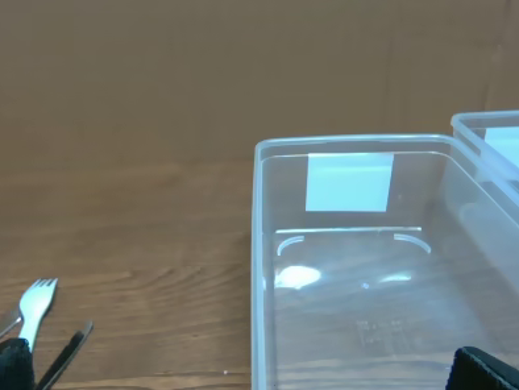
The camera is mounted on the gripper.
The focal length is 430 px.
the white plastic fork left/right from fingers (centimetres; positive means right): -17.5
